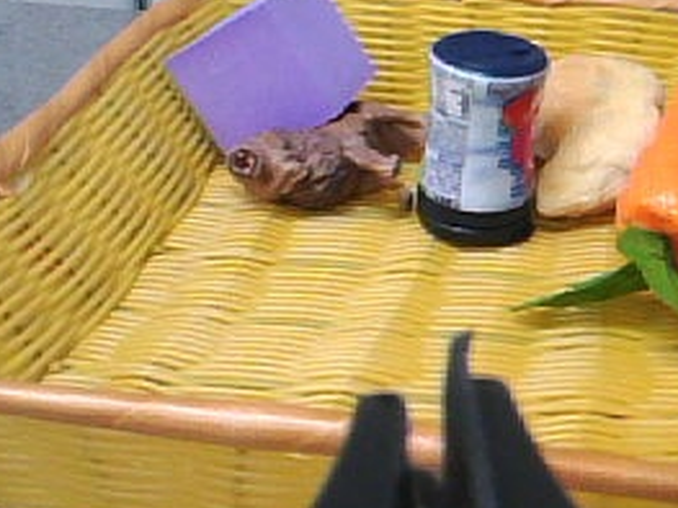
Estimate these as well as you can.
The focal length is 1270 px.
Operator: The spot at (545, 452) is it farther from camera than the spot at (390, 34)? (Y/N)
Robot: N
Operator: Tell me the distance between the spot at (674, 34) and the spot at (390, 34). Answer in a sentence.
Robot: My estimate is 13.8 cm.
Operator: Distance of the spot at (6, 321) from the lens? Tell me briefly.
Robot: Maybe 42.9 cm.
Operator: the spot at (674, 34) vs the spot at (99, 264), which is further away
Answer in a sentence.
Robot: That would be the spot at (674, 34).
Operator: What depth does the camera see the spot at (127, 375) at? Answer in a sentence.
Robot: It's about 44.2 cm away.
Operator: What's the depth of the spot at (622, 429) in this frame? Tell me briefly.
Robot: Close to 40.9 cm.
